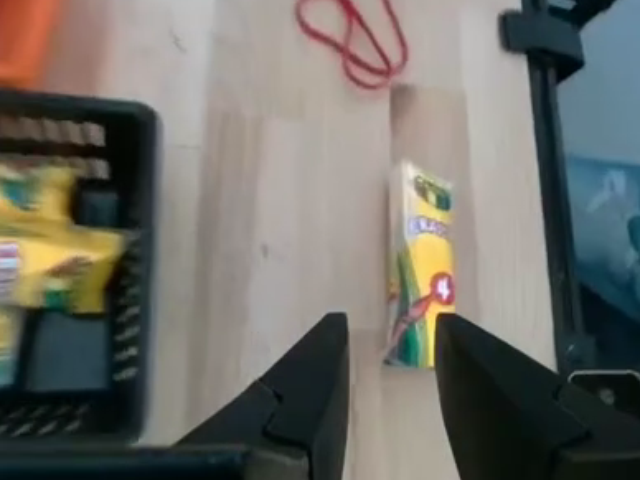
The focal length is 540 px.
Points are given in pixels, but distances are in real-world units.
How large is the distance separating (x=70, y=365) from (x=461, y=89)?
0.781 feet

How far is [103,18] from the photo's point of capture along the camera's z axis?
0.249 metres

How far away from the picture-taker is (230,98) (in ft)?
0.843

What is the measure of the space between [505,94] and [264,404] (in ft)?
0.937

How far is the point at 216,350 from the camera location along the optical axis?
0.744 feet

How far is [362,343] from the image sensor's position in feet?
0.803

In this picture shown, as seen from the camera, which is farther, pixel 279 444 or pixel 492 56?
pixel 492 56

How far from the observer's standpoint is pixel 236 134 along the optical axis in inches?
9.97

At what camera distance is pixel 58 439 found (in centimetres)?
15.4

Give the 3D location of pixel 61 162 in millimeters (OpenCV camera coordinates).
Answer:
(-98, -30, 207)

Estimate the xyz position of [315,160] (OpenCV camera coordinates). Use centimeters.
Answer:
(-0.2, -3.9, 26.2)

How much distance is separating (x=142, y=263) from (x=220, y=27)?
144 millimetres

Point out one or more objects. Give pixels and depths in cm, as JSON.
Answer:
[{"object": "loose crayon pack", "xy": [416, 268], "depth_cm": 23.1}]

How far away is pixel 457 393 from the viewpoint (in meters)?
0.090

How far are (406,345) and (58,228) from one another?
139mm

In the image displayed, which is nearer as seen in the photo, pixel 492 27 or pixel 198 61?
pixel 198 61

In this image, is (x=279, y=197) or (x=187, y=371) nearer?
(x=187, y=371)

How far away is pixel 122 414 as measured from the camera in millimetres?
169
